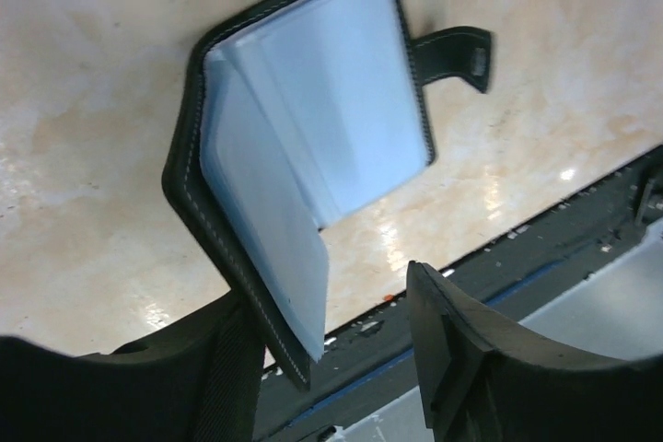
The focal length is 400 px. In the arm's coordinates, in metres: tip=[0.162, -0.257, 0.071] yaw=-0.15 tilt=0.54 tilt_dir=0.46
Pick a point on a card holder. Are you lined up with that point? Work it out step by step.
Card holder: at (302, 133)
Spot straight below the gripper: (318, 237)
Gap right in the image ≈ 0.000 m
Gap up in the image ≈ 0.041 m
Image right, in the arm's axes = (cos(yaw), sin(yaw)) = (cos(-0.15), sin(-0.15)) = (0.989, -0.149)
Image up, in the arm's axes = (-sin(yaw), cos(yaw)) = (0.149, 0.989)
Move = gap right * image right + gap up * image up = 0.000 * (0.989, -0.149) + 0.041 * (0.149, 0.989) = (0.006, 0.041) m
Goal = tip + move = (0.162, -0.257) + (0.006, 0.041) = (0.168, -0.216) m
Distance to move = sqrt(0.006^2 + 0.041^2) = 0.041 m
Lined up (within 0.02 m)? 0.041 >= 0.02, so no
